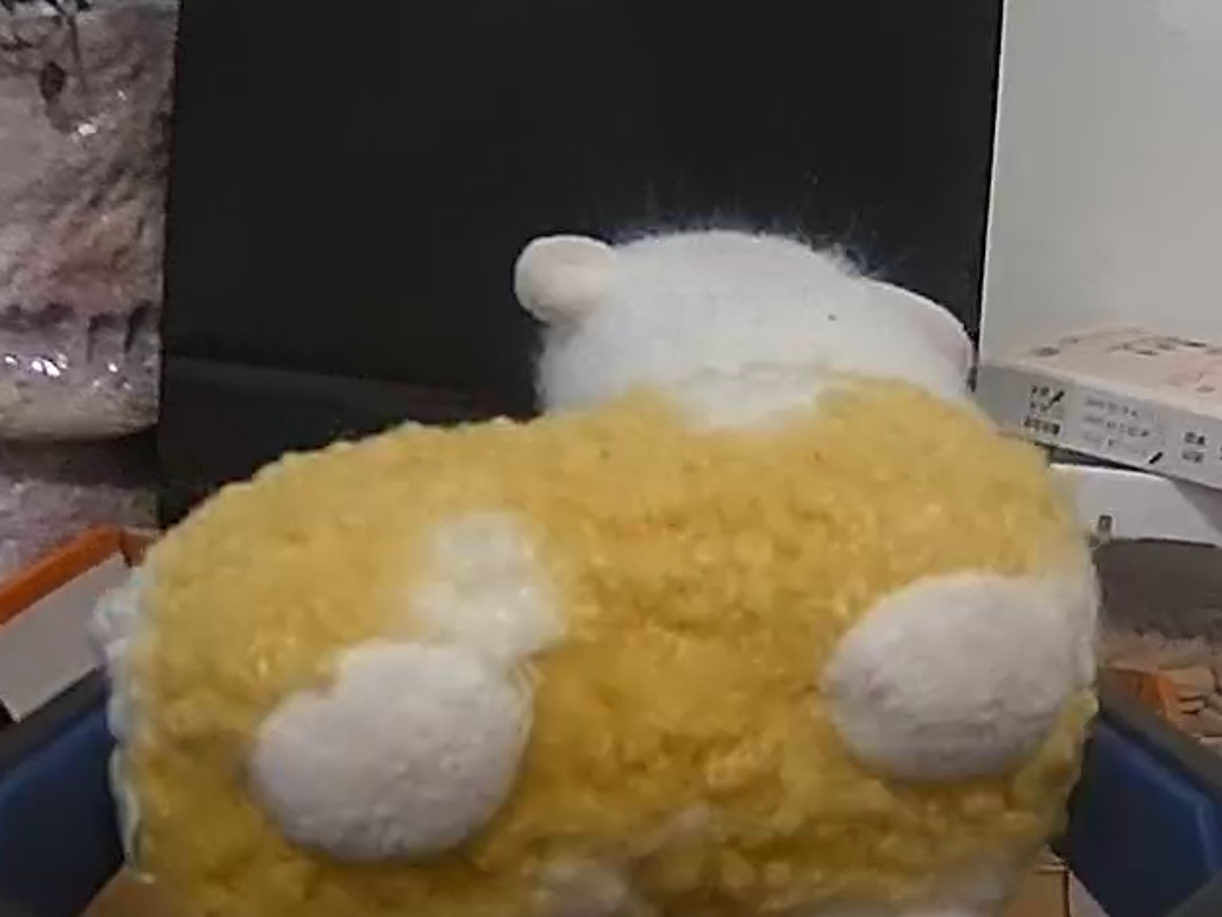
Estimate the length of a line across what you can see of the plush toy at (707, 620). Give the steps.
True span: about 8.0 cm
Opposite edges: (109, 694), (1093, 573)
Span in pixels = sqrt((1093 - 109)^2 + (694 - 573)^2) = 991 px
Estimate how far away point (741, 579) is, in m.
0.109
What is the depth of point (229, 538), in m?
0.113
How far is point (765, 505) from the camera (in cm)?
11.2
